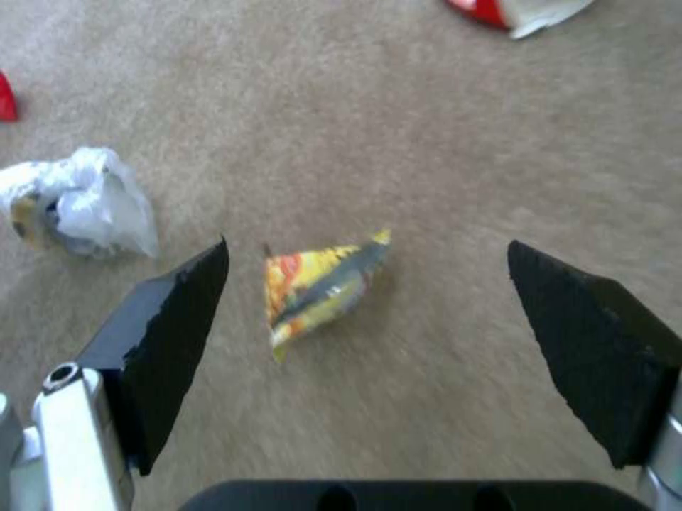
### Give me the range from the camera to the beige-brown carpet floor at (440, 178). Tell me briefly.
The camera is separated from the beige-brown carpet floor at (440, 178) by 29.4 centimetres.

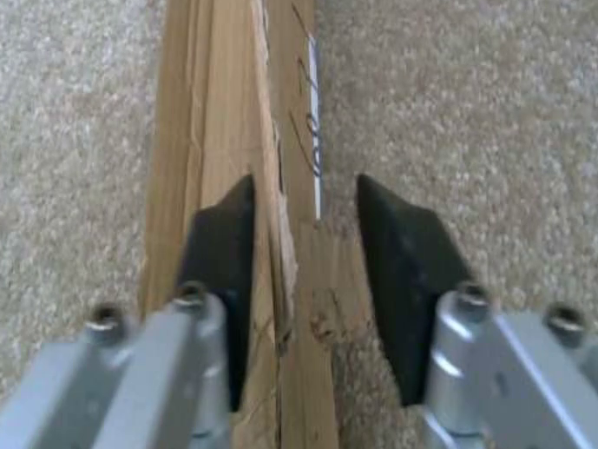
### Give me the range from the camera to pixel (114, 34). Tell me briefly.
The camera is separated from pixel (114, 34) by 18.1 centimetres.

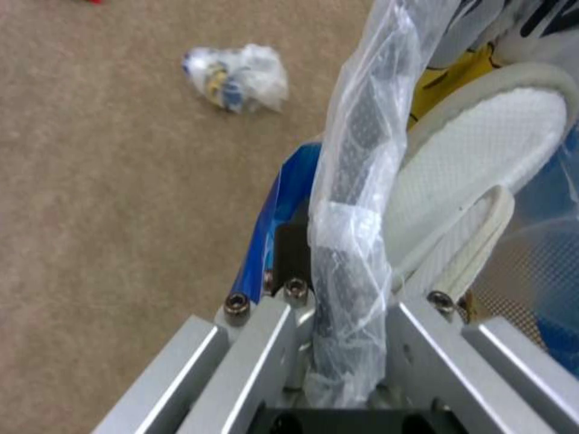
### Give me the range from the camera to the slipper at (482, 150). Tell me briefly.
The camera is separated from the slipper at (482, 150) by 15.1 centimetres.

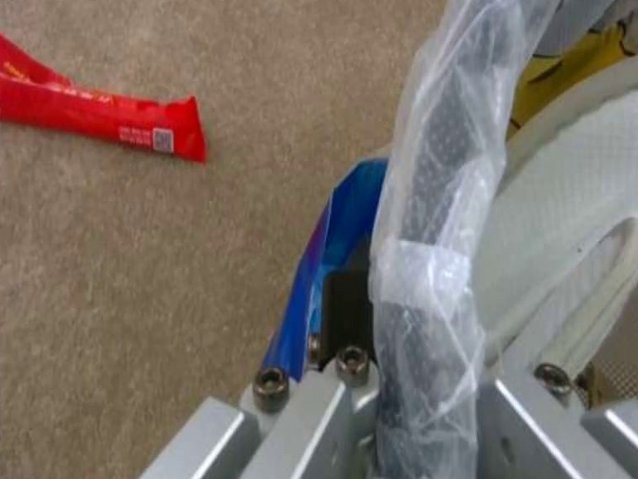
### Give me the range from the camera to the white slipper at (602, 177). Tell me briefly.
The camera is separated from the white slipper at (602, 177) by 14.5 centimetres.

